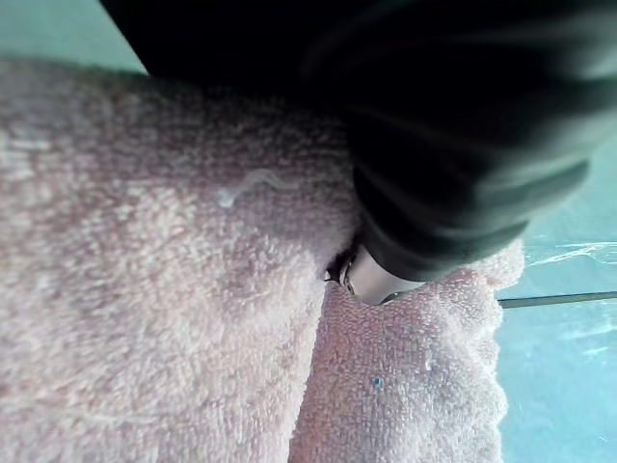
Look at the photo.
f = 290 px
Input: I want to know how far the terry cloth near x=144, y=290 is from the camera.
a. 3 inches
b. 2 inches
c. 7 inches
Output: a
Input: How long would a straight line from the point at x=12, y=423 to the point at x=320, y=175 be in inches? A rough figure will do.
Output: 5 inches
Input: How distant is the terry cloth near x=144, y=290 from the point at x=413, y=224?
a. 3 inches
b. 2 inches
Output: a
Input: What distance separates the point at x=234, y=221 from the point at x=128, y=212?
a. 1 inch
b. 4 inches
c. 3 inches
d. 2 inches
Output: a
